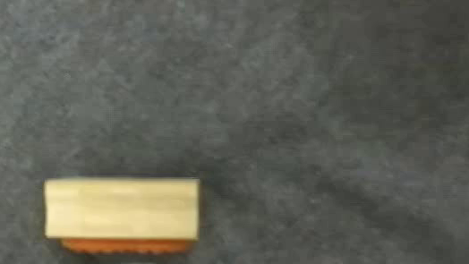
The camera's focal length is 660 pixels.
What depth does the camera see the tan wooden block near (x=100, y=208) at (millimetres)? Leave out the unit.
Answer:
231
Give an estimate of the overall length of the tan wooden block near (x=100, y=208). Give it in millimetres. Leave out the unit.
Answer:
54
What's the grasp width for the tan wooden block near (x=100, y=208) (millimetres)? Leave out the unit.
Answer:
22
